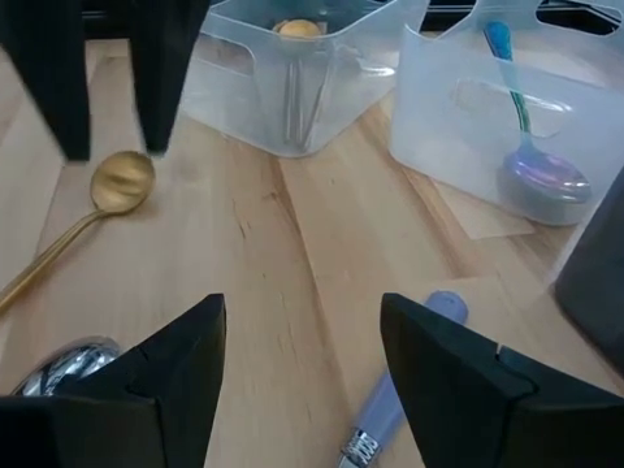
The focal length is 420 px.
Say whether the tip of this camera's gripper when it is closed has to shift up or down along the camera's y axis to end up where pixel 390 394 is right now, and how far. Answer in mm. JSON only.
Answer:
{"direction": "down", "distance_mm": 43}

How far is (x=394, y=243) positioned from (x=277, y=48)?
123 mm

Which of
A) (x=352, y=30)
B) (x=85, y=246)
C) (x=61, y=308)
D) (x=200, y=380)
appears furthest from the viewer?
(x=352, y=30)

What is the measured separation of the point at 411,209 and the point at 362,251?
4.9 cm

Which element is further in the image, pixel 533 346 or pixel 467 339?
pixel 533 346

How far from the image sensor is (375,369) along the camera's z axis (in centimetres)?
17.9

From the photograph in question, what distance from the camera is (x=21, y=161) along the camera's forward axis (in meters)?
0.25

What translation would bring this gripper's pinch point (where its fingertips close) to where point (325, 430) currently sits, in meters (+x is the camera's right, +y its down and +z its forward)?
(0.005, 0.055, 0.049)

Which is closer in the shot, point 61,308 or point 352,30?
point 61,308

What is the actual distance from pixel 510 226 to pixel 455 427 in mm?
202

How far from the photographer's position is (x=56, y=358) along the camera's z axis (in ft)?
0.53

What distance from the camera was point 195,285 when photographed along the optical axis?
19.9 centimetres

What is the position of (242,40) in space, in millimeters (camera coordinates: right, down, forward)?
(-40, -109, 234)

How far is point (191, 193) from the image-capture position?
0.25 meters

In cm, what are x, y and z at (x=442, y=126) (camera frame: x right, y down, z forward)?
(7.6, -6.3, 25.7)

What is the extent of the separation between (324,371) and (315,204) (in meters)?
0.10

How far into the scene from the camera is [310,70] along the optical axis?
232 millimetres

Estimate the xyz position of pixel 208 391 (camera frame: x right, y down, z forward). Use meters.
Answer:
(-0.021, 0.032, 0.083)

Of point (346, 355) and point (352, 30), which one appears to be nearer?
point (346, 355)

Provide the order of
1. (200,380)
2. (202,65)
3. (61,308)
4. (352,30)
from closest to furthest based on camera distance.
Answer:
(200,380)
(61,308)
(352,30)
(202,65)

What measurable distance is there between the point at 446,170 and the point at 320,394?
168mm

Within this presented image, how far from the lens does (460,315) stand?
7.83 inches

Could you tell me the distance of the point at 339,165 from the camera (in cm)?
28.0

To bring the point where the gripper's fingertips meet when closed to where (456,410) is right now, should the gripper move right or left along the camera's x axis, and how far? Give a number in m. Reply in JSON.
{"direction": "right", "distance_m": 0.026}

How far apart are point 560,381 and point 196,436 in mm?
61

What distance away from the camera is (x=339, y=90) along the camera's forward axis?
0.26m

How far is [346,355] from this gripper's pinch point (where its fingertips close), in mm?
81
